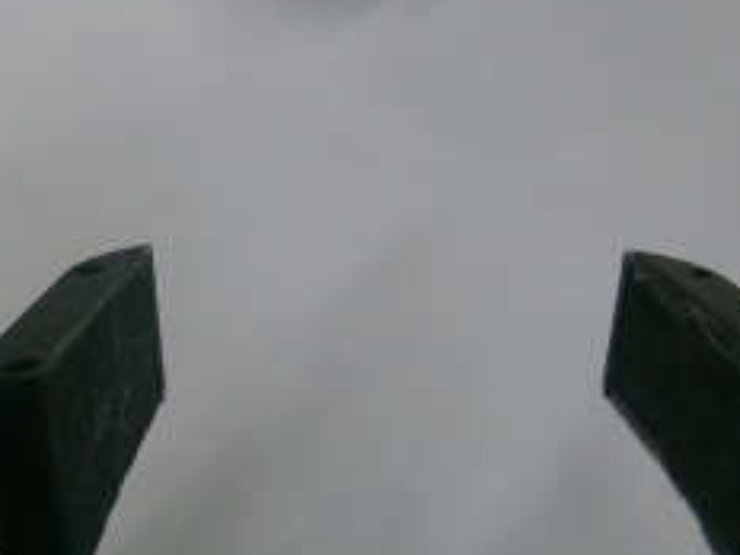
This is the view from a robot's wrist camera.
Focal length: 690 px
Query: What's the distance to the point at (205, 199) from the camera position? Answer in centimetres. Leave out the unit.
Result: 17.3
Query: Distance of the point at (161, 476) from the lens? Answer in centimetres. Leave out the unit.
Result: 14.0
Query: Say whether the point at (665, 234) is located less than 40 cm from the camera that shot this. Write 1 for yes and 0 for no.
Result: 1
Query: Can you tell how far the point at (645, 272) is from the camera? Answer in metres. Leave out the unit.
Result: 0.102
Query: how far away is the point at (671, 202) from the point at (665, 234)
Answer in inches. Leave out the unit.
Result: 0.4
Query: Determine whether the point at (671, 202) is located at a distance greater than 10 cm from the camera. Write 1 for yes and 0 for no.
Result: 1
